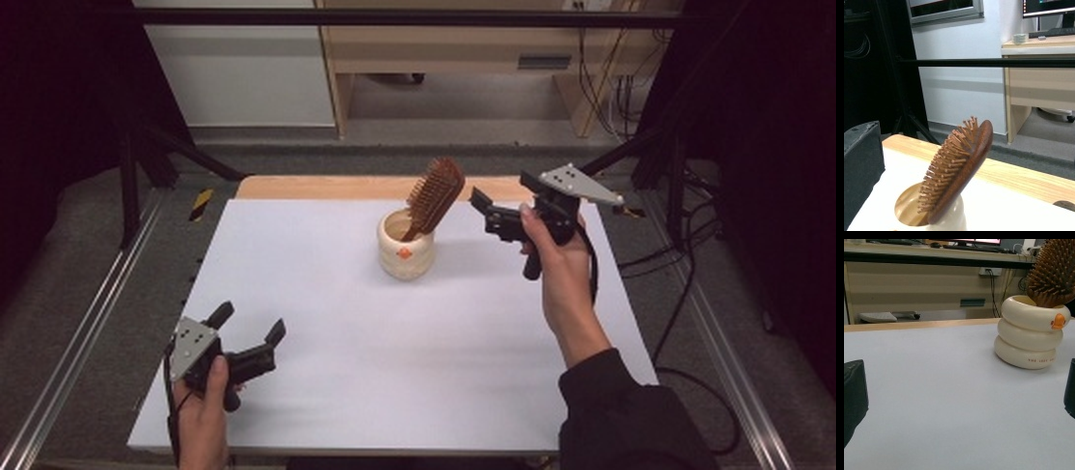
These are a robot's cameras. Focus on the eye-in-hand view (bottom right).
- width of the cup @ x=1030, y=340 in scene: 9.6 centimetres.
